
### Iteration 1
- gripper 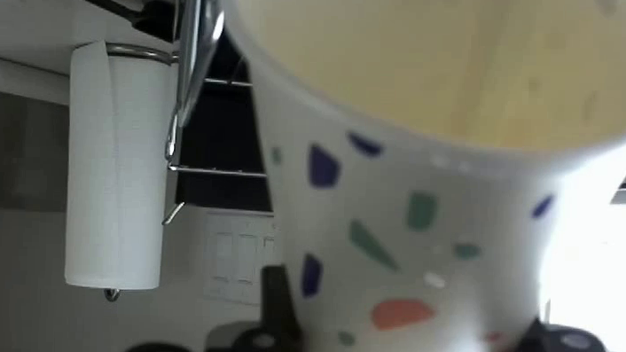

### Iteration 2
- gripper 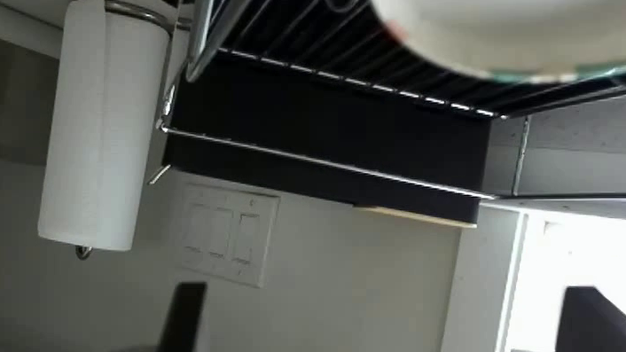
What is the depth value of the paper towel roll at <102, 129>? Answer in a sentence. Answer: I'd estimate 75.2 cm.
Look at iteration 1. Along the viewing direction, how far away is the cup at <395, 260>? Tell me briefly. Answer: Around 10.1 cm.
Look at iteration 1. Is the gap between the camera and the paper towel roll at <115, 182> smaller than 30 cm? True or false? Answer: false
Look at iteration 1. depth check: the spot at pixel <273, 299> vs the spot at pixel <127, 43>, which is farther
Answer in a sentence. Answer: The spot at pixel <127, 43> is deeper.
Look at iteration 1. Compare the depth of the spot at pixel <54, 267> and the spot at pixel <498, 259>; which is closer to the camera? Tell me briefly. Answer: the spot at pixel <498, 259>
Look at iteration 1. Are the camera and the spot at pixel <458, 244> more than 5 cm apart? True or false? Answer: true
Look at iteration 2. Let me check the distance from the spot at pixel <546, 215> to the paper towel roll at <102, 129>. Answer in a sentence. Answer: That's roughly 49.1 cm.
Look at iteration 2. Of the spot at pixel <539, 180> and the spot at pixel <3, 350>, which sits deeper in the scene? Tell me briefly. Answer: The spot at pixel <3, 350>.
